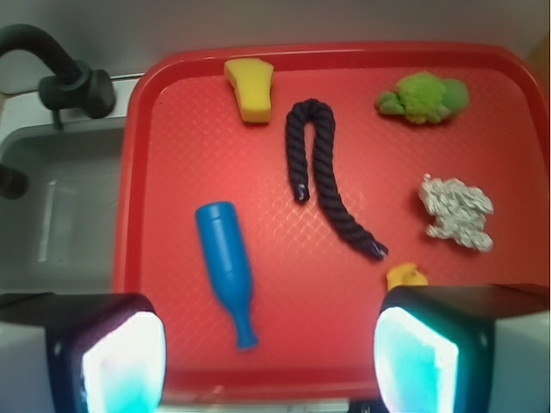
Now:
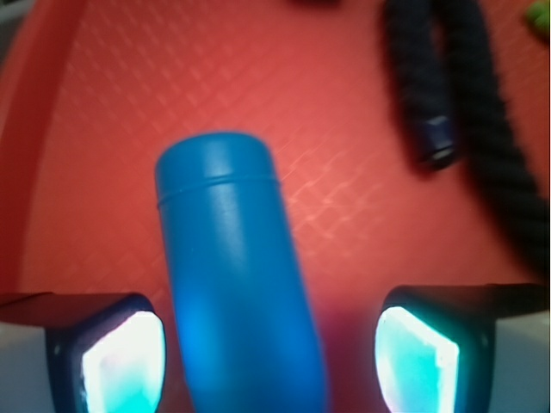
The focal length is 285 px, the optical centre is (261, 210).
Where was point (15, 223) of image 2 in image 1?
[137, 238]
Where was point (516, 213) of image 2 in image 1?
[334, 220]
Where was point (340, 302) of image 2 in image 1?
[265, 259]
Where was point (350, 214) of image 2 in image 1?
[268, 224]
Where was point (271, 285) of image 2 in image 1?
[231, 249]
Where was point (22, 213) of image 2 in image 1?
[139, 234]
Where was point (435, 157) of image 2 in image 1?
[299, 199]
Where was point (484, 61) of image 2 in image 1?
[325, 153]
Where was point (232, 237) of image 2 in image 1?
[219, 236]
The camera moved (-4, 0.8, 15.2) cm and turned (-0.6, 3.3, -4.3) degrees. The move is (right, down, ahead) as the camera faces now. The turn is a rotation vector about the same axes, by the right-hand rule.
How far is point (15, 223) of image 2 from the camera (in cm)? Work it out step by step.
In image 1: (137, 238)
Lens distortion: too large to triangulate
Depth by eye ≈ 9.3 cm
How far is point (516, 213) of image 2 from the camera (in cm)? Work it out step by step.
In image 1: (334, 220)
Lens distortion: too large to triangulate
Depth by eye ≈ 9.0 cm
